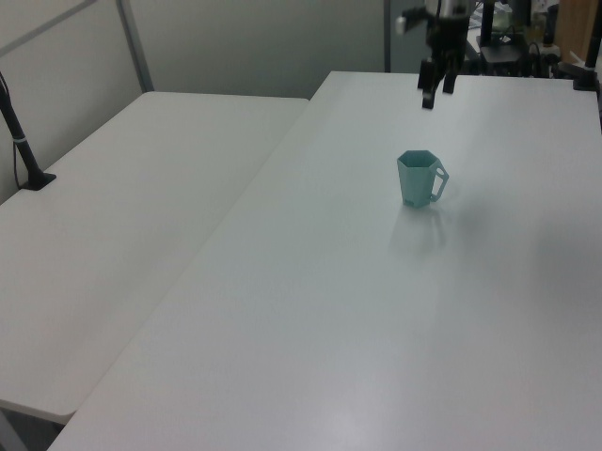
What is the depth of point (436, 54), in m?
1.07
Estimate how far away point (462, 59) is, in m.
1.15
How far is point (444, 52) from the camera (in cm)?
106.6
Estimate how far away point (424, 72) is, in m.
1.06
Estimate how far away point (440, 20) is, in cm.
103.7
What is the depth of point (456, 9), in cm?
100.7
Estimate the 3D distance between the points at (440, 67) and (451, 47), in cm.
4.1
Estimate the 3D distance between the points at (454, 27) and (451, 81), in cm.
14.8
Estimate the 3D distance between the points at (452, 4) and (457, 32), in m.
0.06
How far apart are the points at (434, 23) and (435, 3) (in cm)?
4.0
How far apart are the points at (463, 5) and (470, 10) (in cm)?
2.4
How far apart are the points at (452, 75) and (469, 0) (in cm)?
17.7
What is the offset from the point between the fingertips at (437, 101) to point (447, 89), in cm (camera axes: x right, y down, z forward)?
2.5, -2.8, 2.4
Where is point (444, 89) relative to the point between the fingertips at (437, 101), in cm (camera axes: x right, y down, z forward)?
2.0, -2.9, 2.8
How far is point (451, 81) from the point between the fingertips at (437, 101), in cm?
5.2
